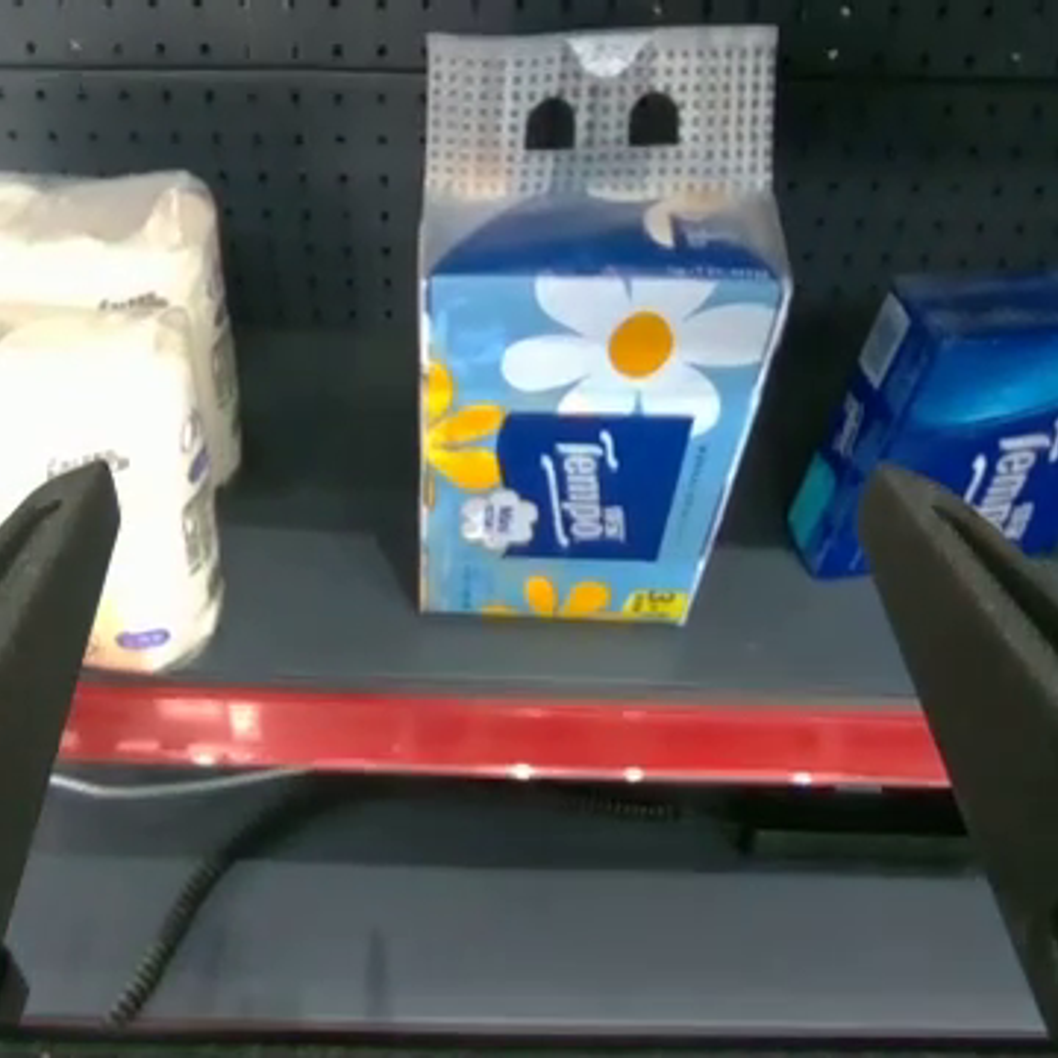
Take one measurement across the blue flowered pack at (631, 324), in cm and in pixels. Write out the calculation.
True size: about 13.2 cm
Endpoints: (421, 324), (780, 324)
Apparent size = 780 - 421 = 359 px
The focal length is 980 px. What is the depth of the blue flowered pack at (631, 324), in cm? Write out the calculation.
Depth = focal length * true size / apparent size = 980 * 13.2 / 359 = 36.0 cm
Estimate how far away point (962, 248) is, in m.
0.599
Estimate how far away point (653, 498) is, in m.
0.421
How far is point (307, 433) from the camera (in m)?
0.581
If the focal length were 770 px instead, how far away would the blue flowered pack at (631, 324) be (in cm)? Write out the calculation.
Depth = focal length * true size / apparent size = 770 * 13.2 / 359 = 28.3 cm
